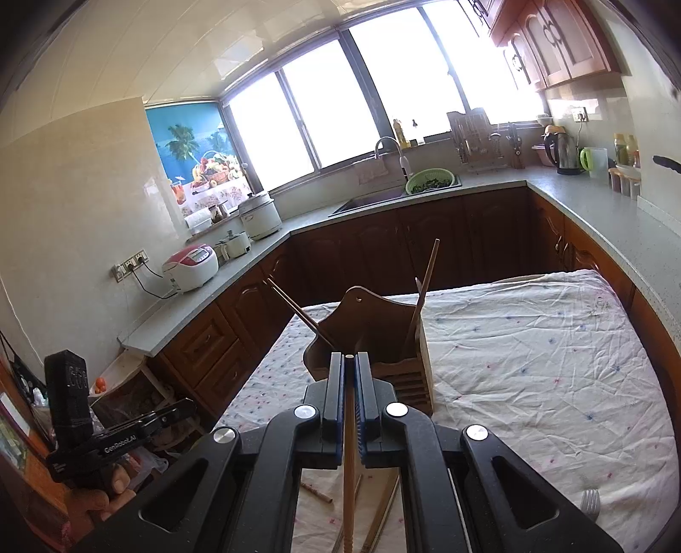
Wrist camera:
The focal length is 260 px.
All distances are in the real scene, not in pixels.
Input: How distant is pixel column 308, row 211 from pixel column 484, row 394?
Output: About 6.6 feet.
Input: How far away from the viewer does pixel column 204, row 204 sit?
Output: About 5.9 feet.
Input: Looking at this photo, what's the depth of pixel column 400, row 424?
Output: About 0.2 feet.
